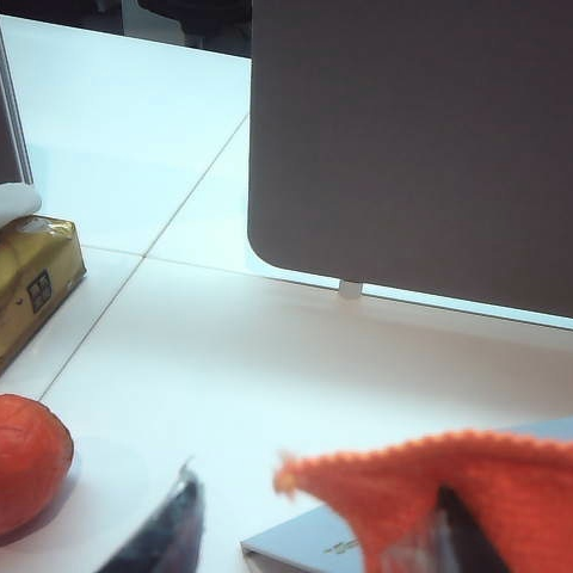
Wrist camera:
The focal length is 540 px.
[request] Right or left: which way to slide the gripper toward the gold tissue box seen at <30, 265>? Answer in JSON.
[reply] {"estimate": "left"}
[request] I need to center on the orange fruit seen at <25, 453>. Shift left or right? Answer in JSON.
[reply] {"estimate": "left"}
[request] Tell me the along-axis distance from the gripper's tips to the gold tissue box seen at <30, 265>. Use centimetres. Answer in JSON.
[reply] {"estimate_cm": 29.4}
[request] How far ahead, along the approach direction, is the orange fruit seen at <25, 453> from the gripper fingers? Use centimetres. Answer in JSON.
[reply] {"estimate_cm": 13.5}
